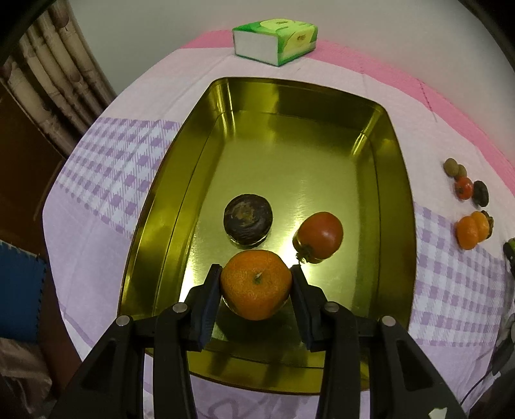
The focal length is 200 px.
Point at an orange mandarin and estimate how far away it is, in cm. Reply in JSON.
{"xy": [256, 285], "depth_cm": 9.3}
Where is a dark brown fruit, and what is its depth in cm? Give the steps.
Location: (248, 220)
Endpoints: (223, 217), (271, 224)
Apparent size = sqrt((271 - 223)**2 + (224 - 217)**2) = 49 px
Real size ~ 3.4 cm
Depth = focal length * real size / apparent size = 200 * 3.4 / 49 = 13.9 cm
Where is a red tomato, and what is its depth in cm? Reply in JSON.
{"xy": [320, 236], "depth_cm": 12.3}
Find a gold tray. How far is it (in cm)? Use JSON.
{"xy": [396, 206], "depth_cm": 12.6}
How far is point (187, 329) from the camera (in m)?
0.068
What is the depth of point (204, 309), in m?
0.076
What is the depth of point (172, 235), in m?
0.152
